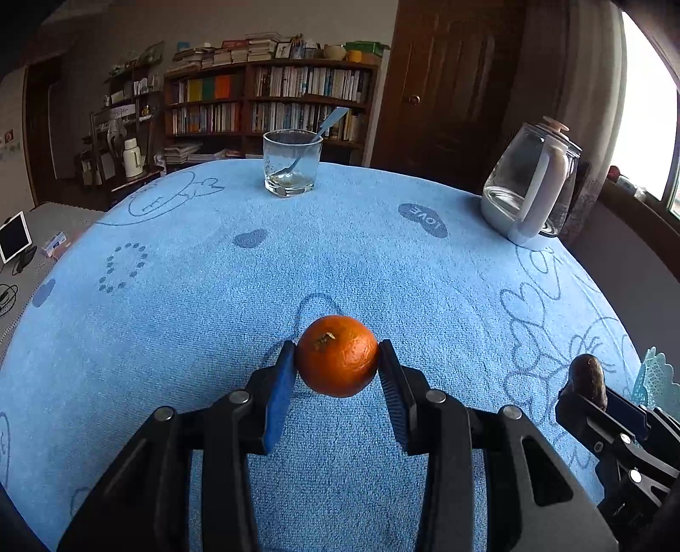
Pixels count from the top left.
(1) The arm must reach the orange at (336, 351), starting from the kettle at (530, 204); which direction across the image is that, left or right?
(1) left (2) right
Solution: (1) left
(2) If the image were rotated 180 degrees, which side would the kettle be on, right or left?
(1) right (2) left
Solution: (2) left
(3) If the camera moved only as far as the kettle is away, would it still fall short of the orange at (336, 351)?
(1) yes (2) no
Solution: (2) no
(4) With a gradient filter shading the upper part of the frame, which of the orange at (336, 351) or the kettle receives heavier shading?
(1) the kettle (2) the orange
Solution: (1) the kettle
